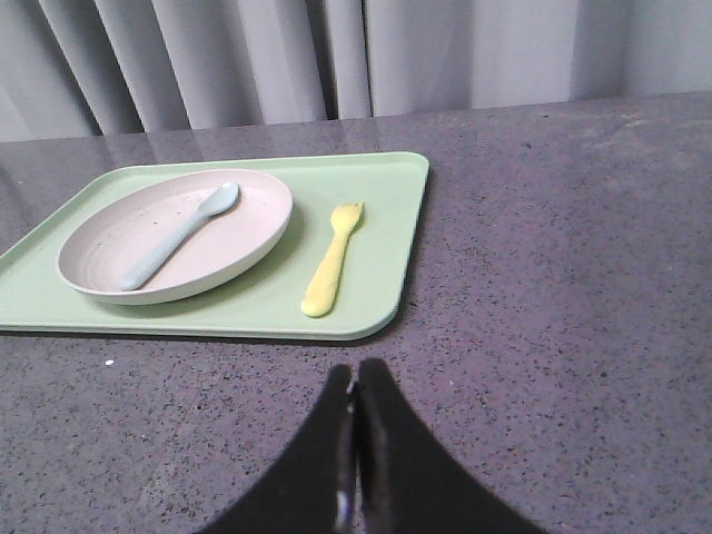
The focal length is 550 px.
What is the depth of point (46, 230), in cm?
54.2
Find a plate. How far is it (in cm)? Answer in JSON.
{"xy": [119, 234], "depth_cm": 50.5}
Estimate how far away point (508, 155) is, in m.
0.54
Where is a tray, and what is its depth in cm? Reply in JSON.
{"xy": [256, 305], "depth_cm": 39.9}
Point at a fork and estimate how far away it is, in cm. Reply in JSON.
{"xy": [319, 295], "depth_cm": 38.8}
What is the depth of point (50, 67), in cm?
75.9
